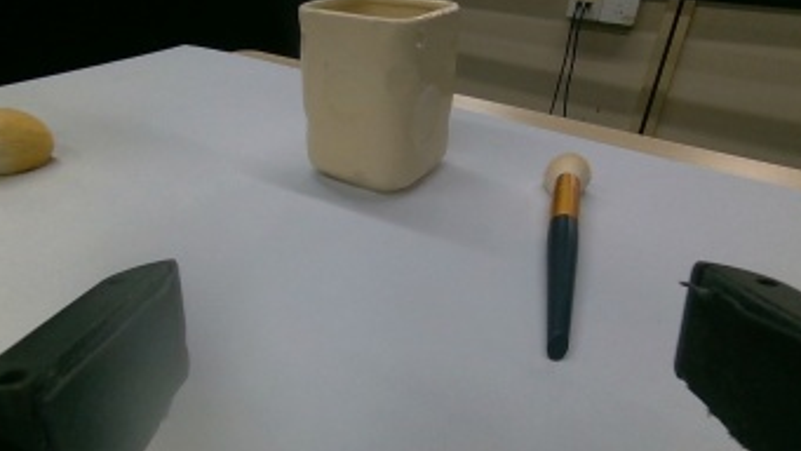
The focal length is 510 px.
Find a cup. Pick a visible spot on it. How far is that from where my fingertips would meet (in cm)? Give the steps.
Where the fingertips would meet: pixel (424, 272), depth: about 11.2 cm
Cup: pixel (379, 38), depth: about 27.6 cm
Forward = object depth - fingertip depth = 27.6 - 11.2 = 16.4 cm
Right of the fingertips: about -1.1 cm
Down from the fingertips: about -11.7 cm
Straight-line distance = sqrt(forward^2 + right^2 + down^2) = sqrt(16.4^2 + (-1.1)^2 + (-11.7)^2) = 20.2 cm
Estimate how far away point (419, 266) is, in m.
0.270
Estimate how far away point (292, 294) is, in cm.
24.9
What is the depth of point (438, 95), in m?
0.323
